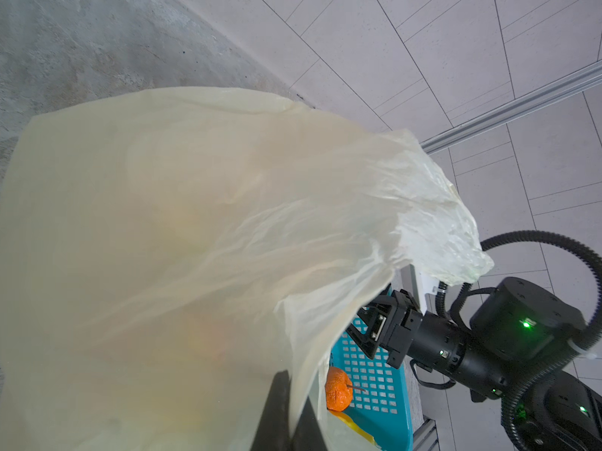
Give me the direct distance from the tangerine located at (339, 388) to the spot at pixel (427, 73).

approximately 617 mm

which one closer to camera, the tangerine located at (339, 388) or the spot at pixel (427, 73)?

the tangerine located at (339, 388)

Depth comparison between the spot at pixel (450, 40) and the spot at pixel (521, 226): which is farther?

the spot at pixel (521, 226)

Which is further into the scene, the spot at pixel (305, 37) or the spot at pixel (556, 102)?

the spot at pixel (556, 102)

